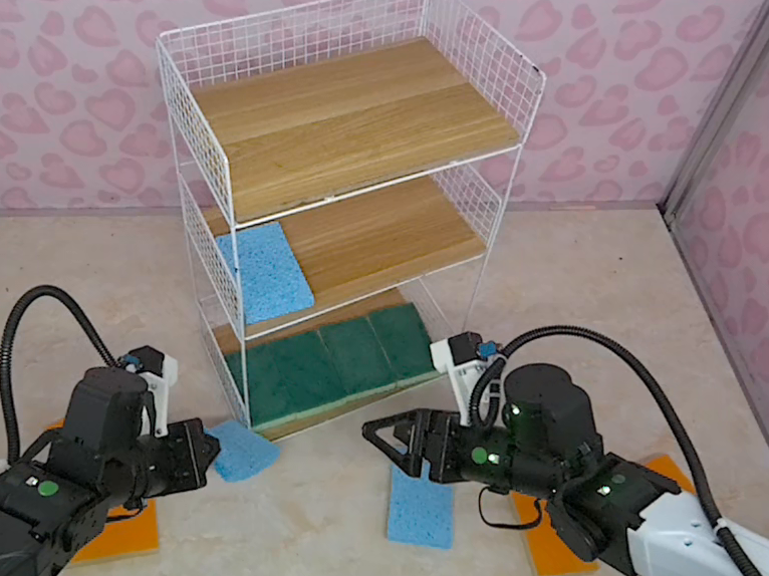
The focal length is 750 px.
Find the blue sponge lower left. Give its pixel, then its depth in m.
(272, 279), 0.804 m
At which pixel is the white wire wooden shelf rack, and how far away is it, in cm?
(333, 157), 70.0 cm
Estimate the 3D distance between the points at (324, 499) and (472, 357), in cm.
29.6
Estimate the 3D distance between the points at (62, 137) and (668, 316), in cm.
94.5
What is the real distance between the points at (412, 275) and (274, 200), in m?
0.23
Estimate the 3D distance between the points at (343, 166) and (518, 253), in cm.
59.4
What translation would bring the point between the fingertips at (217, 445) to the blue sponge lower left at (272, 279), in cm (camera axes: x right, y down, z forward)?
6.1, -18.1, -1.8
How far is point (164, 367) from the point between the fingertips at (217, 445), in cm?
11.7
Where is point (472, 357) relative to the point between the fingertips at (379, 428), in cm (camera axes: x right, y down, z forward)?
8.2, -8.4, -6.5
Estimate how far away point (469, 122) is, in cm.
73.3
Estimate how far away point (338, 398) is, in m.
0.98
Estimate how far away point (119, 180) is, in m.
1.22
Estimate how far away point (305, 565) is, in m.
0.87
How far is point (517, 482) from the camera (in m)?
0.69
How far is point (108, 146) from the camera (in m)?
1.17
